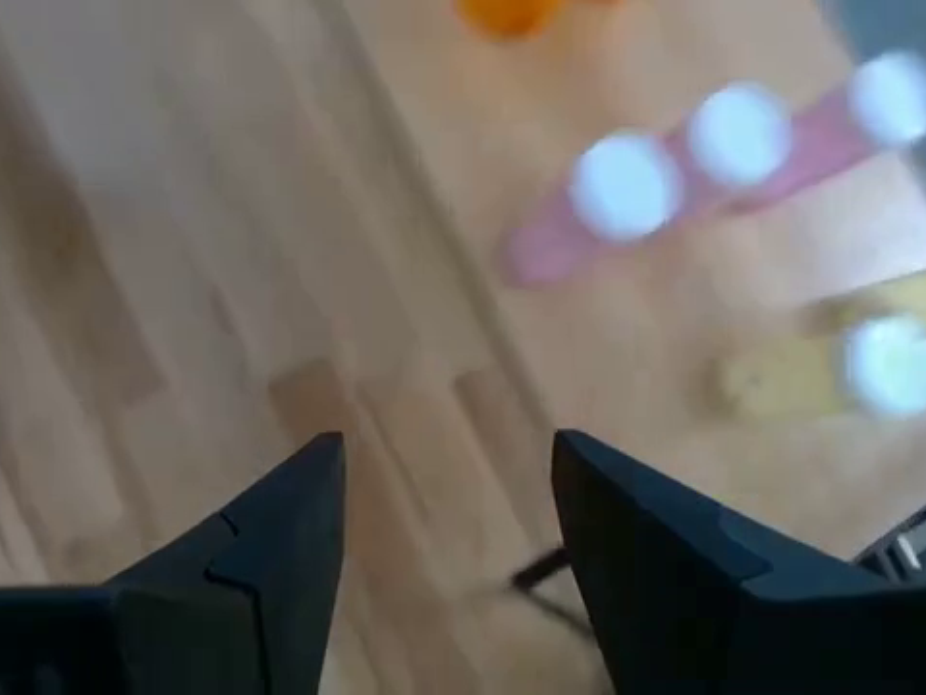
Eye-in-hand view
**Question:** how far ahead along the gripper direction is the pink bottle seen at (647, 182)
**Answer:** About 7 cm.

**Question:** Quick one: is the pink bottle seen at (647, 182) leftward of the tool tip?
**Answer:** Nope.

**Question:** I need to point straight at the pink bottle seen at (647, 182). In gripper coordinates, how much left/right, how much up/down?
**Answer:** Right: 5 cm / up: 4 cm.

